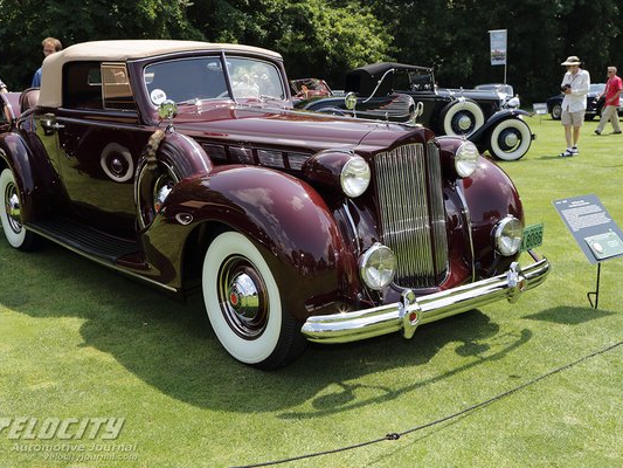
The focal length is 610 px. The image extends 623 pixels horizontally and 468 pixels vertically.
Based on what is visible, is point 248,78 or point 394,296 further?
point 248,78

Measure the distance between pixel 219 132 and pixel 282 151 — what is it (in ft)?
1.91

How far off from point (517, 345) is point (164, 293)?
210 cm

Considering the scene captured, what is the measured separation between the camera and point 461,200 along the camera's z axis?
3798mm

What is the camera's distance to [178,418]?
283cm

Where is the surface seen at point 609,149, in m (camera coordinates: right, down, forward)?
(5.95, -1.69, 12.40)

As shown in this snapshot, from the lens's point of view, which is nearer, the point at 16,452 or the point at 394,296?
the point at 16,452

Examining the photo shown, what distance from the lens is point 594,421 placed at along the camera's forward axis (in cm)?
278

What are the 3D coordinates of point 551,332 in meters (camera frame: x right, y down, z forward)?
(1.45, 0.60, 3.74)

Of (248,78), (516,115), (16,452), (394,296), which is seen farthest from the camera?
(516,115)

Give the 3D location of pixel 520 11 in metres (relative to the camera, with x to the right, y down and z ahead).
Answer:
(10.98, -11.69, 32.51)

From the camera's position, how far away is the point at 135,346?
3.61 m

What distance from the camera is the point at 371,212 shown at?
11.0 ft

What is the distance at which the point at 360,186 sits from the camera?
10.5ft

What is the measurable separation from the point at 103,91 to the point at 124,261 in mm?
1496

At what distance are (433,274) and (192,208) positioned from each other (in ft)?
4.63

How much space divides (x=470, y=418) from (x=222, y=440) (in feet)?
3.68

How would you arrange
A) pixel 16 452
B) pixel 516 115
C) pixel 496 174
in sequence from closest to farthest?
pixel 16 452 < pixel 496 174 < pixel 516 115

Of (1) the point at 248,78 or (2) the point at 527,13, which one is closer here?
(1) the point at 248,78

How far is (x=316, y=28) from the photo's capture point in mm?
25978

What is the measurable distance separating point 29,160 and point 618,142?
41.4 feet

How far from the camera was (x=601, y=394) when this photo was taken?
118 inches

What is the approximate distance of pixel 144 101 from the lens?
4.28 m
